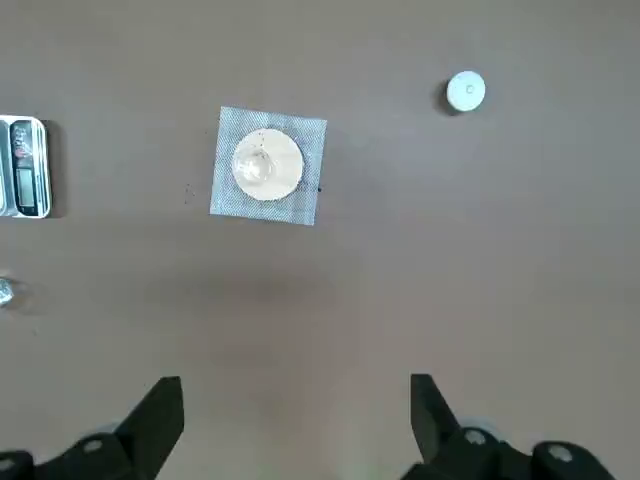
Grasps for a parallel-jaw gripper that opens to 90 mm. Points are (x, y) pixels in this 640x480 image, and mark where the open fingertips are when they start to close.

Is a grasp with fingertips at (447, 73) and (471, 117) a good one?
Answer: Yes

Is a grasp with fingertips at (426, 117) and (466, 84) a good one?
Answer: No

